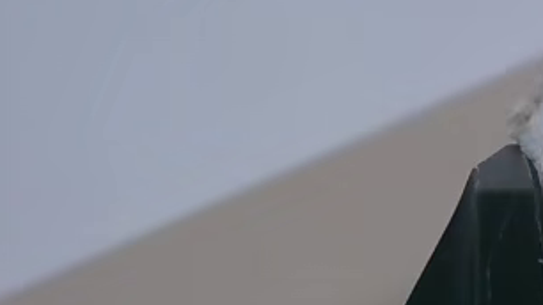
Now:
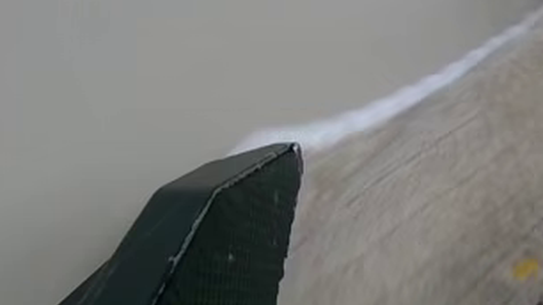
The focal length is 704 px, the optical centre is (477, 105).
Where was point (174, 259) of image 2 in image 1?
on the gripper
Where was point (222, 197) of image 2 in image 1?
on the gripper
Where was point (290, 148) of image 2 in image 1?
on the gripper
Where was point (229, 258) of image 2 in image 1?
on the gripper
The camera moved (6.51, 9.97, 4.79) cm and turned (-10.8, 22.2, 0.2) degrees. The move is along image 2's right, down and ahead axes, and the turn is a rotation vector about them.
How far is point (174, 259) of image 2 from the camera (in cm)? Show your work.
Same point in image 1: it moves with the camera, so can't triangulate
Estimated depth: about 6.5 cm
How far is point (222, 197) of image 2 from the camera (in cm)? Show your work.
Same point in image 1: it moves with the camera, so can't triangulate
Estimated depth: about 7.6 cm
